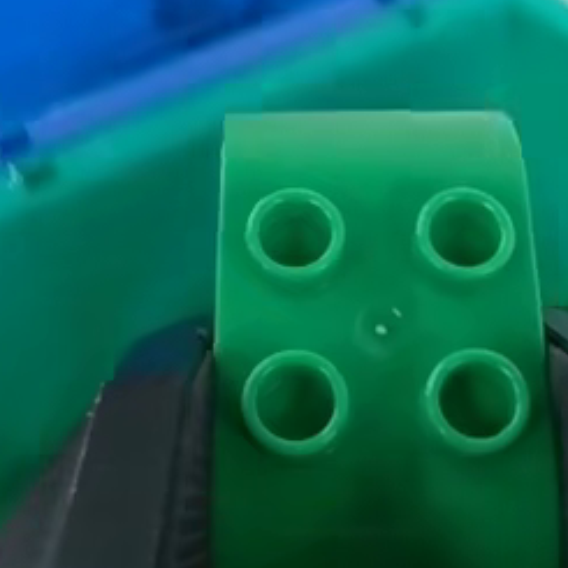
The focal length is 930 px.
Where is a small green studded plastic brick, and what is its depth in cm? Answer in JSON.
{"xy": [386, 467], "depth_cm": 8.0}
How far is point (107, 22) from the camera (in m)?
0.285
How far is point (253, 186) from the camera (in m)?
0.090
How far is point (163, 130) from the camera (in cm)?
16.7
